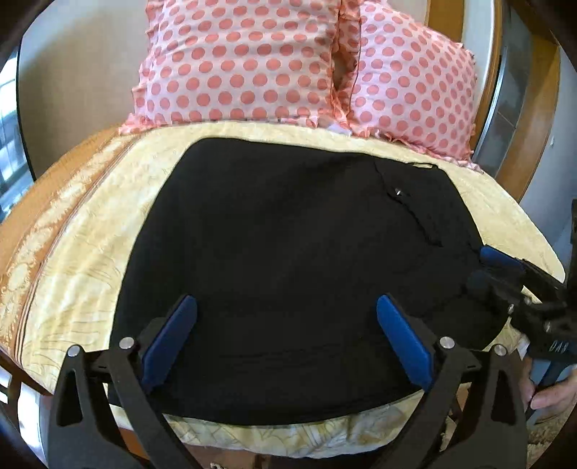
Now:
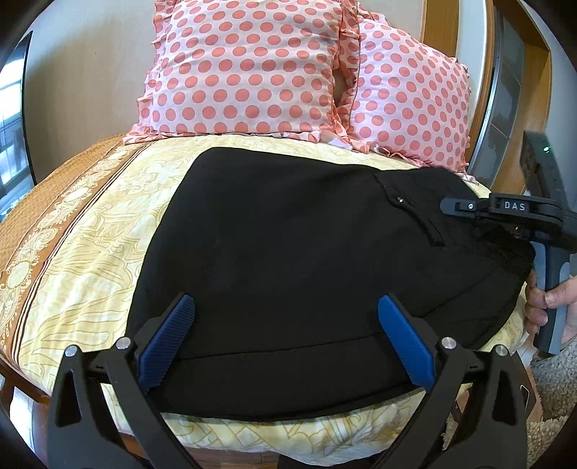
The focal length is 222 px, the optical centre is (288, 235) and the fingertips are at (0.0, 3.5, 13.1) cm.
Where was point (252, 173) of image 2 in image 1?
[243, 164]
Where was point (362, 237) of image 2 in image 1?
[354, 229]
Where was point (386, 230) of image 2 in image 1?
[382, 222]
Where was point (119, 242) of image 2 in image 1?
[108, 241]
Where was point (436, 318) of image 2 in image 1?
[431, 318]
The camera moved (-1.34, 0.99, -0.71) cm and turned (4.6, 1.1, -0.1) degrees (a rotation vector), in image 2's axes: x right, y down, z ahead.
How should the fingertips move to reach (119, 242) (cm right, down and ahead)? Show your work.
In image 1: (108, 241)
Lens distortion: too large to triangulate
Depth ≈ 14.7 cm
Right of the camera ≈ -14.3 cm
Down from the camera ≈ 0.6 cm
Offset = (right, down, depth) - fingertips = (-14.3, 0.6, 14.7) - (0.0, 3.5, 13.1) = (-14.3, -2.9, 1.6) cm
Between the fingers? no
